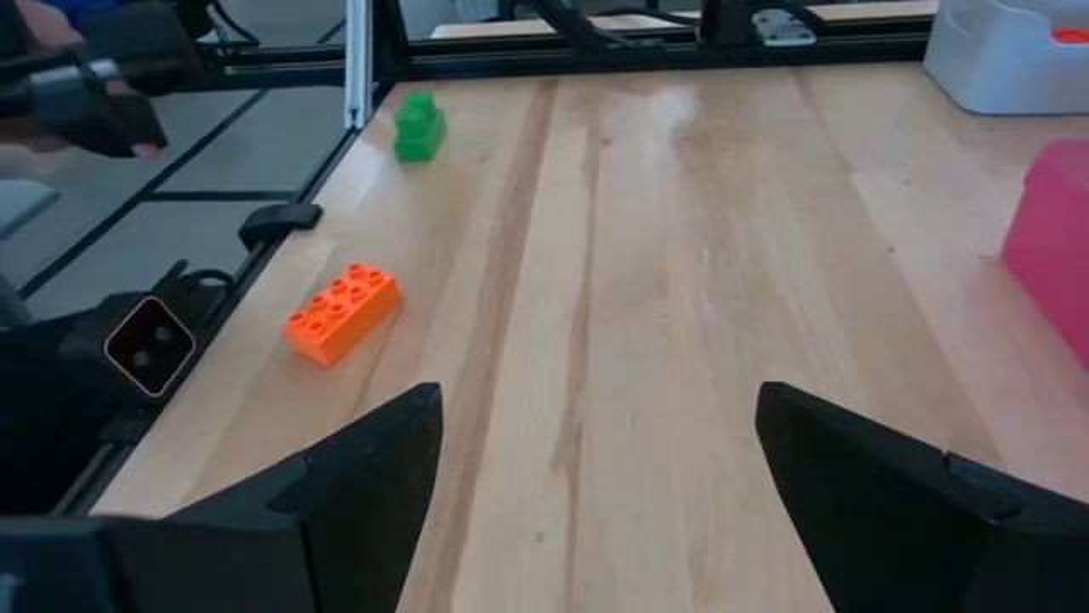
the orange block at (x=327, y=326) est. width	1.4 in
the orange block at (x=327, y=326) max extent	2.5 in
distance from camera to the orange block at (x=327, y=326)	12.0 in
